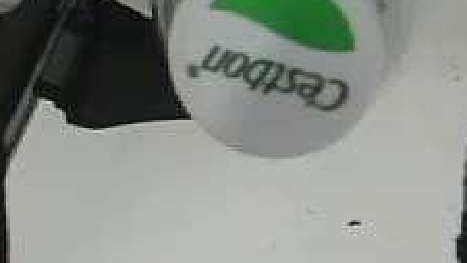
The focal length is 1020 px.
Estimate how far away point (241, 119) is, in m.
0.15
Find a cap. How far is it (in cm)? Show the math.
Location: (283, 59)
Edges: (169, 49), (385, 49)
Apparent size = 385 - 169 = 216 px
True size ≈ 3.2 cm
Depth = focal length · true size / apparent size = 1020 · 3.2 / 216 = 15.1 cm
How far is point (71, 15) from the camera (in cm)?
24.9
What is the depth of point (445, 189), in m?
0.33
